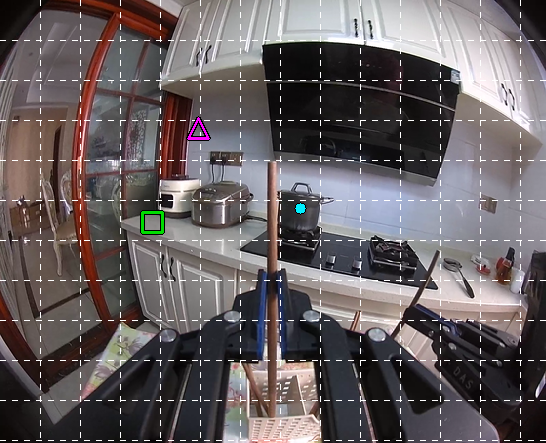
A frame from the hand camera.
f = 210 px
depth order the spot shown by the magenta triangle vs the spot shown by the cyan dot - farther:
The spot shown by the magenta triangle
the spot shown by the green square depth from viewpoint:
104.0 cm
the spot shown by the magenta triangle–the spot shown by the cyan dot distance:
104.2 cm
